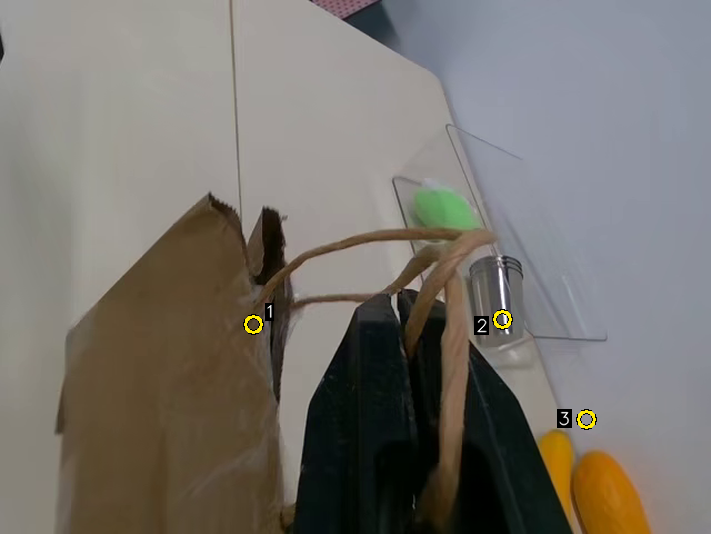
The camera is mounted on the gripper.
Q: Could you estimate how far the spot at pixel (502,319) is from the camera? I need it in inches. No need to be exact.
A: 18
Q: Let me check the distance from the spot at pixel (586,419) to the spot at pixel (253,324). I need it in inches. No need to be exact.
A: 19
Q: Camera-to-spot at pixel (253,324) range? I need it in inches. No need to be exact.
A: 4
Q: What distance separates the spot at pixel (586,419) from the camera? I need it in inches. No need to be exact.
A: 19
